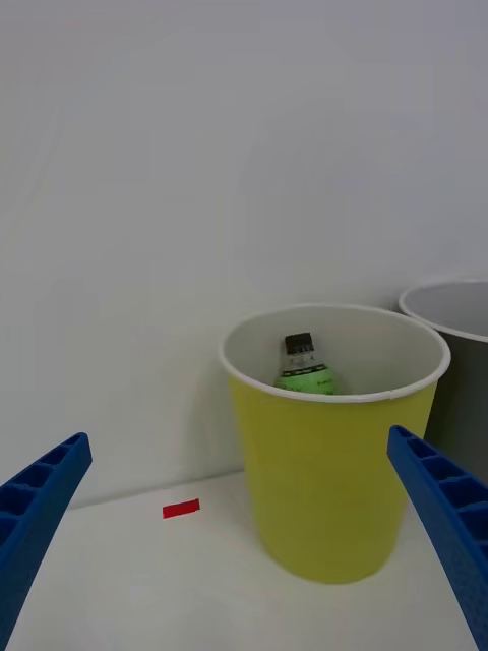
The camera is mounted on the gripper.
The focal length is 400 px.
camera depth of point (314, 515) (millimeters):
350
point (430, 569) z-depth (millimeters):
398
depth to point (59, 247) (millimeters):
394
point (342, 494) distance from point (59, 247) (millimeters):
349
